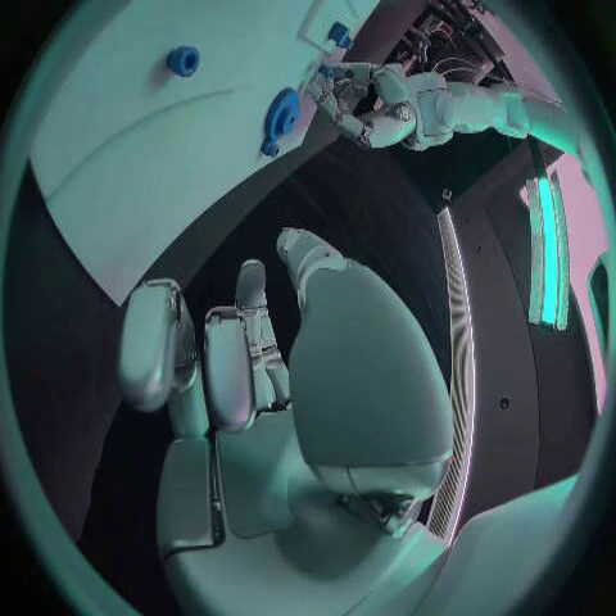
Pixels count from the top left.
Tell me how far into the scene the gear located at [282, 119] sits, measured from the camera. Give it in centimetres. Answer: 16.6 centimetres
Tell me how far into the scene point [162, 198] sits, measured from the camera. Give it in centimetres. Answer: 10.1 centimetres
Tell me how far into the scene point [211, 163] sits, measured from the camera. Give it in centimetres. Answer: 13.2 centimetres
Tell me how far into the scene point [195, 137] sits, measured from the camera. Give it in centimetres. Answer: 9.5 centimetres
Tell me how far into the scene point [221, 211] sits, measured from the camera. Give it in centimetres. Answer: 22.2 centimetres
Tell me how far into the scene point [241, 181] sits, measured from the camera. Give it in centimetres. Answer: 20.7 centimetres
